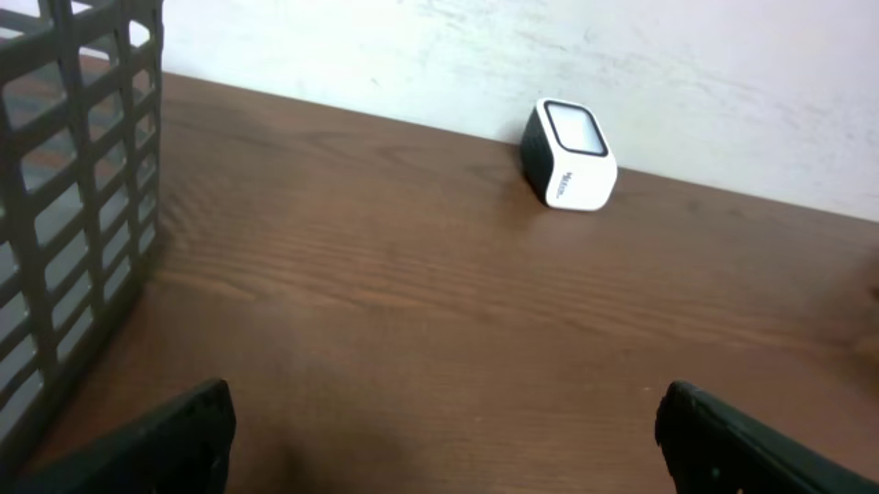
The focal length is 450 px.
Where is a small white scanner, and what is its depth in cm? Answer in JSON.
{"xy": [569, 162], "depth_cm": 48.3}
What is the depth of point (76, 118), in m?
0.16
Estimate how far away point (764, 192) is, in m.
0.73
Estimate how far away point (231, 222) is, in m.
0.35
